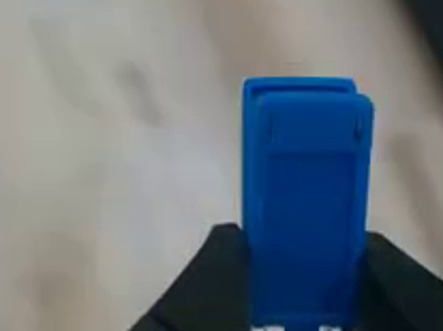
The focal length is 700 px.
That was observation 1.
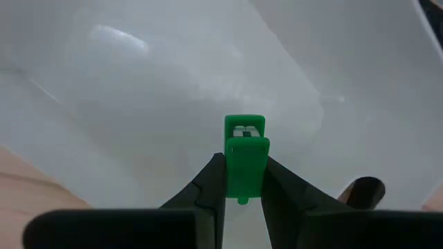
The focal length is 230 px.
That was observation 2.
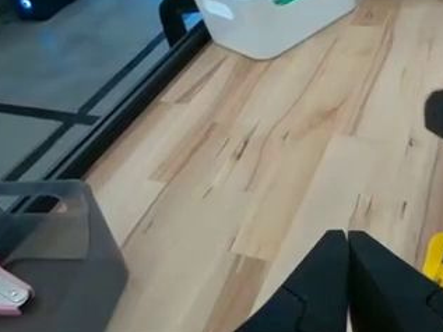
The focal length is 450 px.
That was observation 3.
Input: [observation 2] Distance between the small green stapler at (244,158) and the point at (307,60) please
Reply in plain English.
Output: The small green stapler at (244,158) and the point at (307,60) sit about 10.8cm from each other.
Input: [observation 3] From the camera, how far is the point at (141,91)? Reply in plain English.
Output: The camera sees the point at (141,91) at a depth of 54.5cm.
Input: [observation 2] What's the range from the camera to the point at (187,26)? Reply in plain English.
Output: The distance between the lens and the point at (187,26) is 14.0cm.
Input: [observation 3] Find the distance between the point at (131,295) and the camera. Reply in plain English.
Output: The point at (131,295) is at a depth of 34.9cm.
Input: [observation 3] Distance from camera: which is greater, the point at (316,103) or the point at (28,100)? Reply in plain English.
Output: From the camera's viewpoint, the farther of the point at (316,103) and the point at (28,100) is the point at (28,100).
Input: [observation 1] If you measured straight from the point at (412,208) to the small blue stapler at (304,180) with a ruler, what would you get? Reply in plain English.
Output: Going straight from the point at (412,208) to the small blue stapler at (304,180) covers 25.3cm.
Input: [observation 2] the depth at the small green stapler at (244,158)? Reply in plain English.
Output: The image puts the small green stapler at (244,158) at a depth of 9.0cm.
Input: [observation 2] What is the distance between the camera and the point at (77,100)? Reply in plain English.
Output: Relative to the camera, the point at (77,100) sits at a depth of 13.1cm.
